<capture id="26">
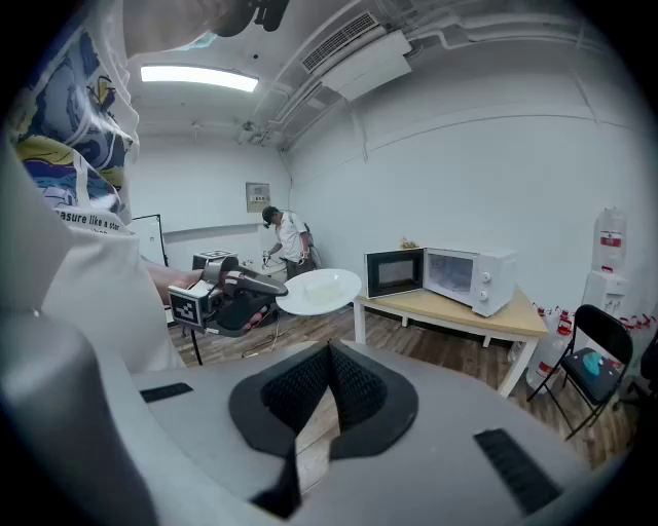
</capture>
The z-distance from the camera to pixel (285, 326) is 1.88 m.
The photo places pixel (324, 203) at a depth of 2.37 m.
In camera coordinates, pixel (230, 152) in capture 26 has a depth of 2.19 m.
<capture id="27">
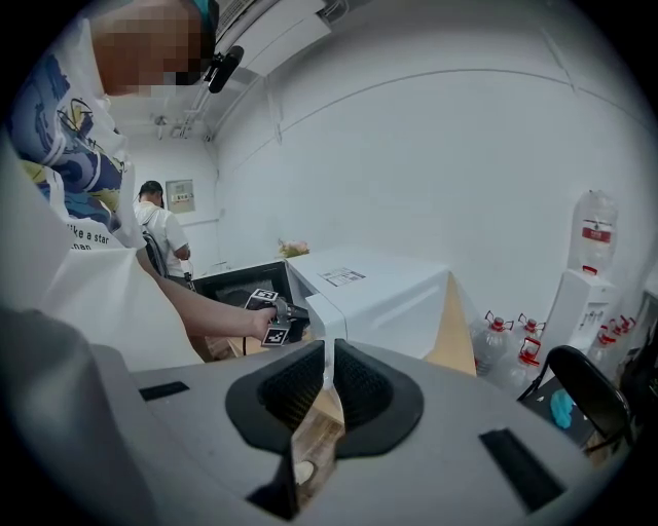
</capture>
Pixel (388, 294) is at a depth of 0.22 m.
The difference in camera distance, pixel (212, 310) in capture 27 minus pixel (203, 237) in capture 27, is -2.03 m.
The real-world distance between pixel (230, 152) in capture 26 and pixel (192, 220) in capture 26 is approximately 1.40 m.
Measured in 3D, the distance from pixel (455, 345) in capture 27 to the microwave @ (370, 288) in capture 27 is 0.38 m.
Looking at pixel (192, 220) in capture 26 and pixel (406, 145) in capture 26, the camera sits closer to pixel (406, 145) in capture 26.
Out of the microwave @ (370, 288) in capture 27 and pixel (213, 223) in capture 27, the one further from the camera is pixel (213, 223) in capture 27.
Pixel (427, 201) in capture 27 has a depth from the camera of 0.82 m.
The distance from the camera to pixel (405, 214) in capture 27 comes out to 0.91 m.
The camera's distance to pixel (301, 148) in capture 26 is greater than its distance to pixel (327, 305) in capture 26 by 2.30 m.
